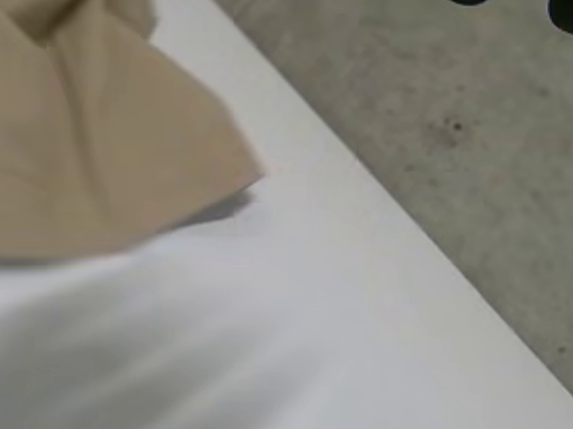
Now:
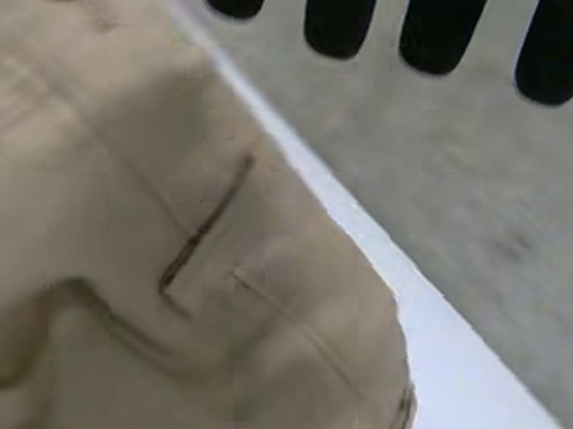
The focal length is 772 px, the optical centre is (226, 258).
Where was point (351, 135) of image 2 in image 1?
[286, 20]
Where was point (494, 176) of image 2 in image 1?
[431, 61]
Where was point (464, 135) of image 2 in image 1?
[402, 19]
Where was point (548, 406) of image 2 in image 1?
[479, 286]
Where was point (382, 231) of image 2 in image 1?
[319, 118]
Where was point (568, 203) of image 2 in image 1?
[503, 87]
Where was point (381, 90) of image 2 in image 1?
out of view
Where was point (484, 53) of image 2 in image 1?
out of view
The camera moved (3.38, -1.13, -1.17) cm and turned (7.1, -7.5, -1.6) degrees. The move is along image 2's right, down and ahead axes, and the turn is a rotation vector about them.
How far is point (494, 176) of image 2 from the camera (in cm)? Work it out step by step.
Match in image 1: (431, 61)
Lens distortion: small
Without the rotation = (431, 61) rotated by (-7.1, 7.5, 1.6) degrees = (542, 161)
Shift in x = 542 − 494 = 48 px
Pixels from centre = 542 − 226 = 316 px
Depth = (focal length × move right − pixels from centre × move ahead) ÷ shift = (772 × 3.38 − 316 × (-1.17)) ÷ 48 = (2609.36 − (-369.72)) ÷ 48 = 2979.08 ÷ 48 = 62.1 cm
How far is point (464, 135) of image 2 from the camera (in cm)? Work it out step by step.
Match in image 1: (402, 19)
Lens distortion: small
Without the rotation = (402, 19) rotated by (-7.1, 7.5, 1.6) degrees = (511, 120)
Shift in x = 511 − 464 = 47 px
Pixels from centre = 511 − 226 = 285 px
Depth = (focal length × move right − pixels from centre × move ahead) ÷ shift = (772 × 3.38 − 285 × (-1.17)) ÷ 47 = (2609.36 − (-333.45)) ÷ 47 = 2942.81 ÷ 47 = 62.6 cm
